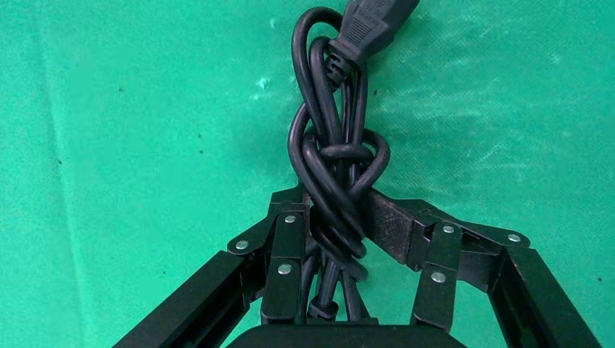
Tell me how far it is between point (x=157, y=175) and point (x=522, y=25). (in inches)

Point (x=157, y=175) and point (x=522, y=25) sit about 7.2 inches from each other.

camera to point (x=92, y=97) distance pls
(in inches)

The estimated depth of point (x=92, y=97) from the camera is 6.5 inches.

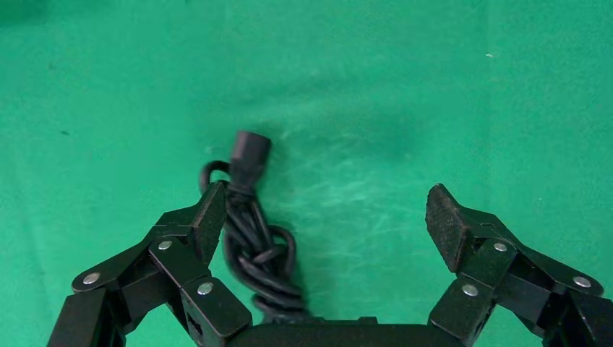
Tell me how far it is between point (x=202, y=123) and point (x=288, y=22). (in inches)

Point (x=202, y=123) and point (x=288, y=22) sit about 3.3 inches from each other.

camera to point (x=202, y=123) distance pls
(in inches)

The estimated depth of point (x=202, y=123) from the camera is 8.0 inches.

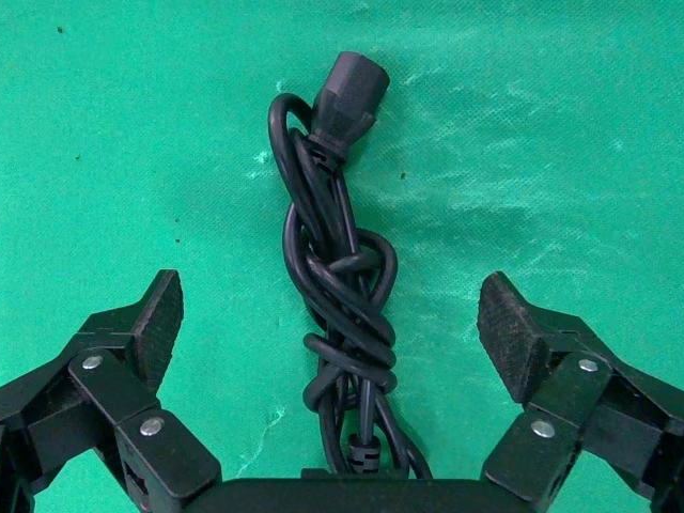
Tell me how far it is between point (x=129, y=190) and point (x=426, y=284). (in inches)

Point (x=129, y=190) and point (x=426, y=284) sit about 4.8 inches from each other.

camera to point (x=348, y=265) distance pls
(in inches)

The estimated depth of point (x=348, y=265) from the camera is 6.0 inches.

